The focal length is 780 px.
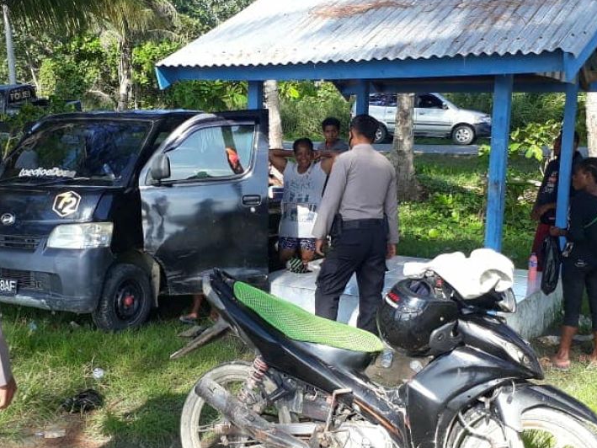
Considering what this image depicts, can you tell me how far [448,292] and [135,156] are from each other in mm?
3598

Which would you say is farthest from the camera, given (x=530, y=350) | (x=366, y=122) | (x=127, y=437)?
(x=366, y=122)

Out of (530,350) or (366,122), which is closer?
(530,350)

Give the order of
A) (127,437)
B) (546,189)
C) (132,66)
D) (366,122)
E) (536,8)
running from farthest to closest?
(132,66) > (546,189) > (536,8) > (366,122) > (127,437)

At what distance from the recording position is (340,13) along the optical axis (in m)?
7.73

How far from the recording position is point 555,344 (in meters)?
6.52

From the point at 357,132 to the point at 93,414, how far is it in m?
2.56

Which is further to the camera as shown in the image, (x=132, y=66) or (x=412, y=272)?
(x=132, y=66)

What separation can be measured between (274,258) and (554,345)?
260 centimetres

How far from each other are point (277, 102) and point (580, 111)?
1062 cm

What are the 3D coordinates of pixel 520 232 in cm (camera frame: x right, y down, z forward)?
(311, 10, 1115)

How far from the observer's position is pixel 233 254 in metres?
6.49

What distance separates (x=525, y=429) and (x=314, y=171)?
4.26m

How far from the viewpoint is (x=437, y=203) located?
12.9 meters

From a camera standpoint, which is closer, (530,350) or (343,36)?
(530,350)

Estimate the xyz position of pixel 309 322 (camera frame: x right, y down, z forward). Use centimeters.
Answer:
(5, 48, 382)

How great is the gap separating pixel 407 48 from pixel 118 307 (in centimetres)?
308

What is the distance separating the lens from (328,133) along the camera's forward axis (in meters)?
7.87

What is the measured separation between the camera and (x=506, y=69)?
19.0 ft

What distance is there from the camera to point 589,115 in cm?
1143

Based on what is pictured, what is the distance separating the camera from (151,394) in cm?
495

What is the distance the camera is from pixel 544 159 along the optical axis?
13750 mm

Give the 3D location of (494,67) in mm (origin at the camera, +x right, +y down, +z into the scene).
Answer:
(1454, -1163, 5830)
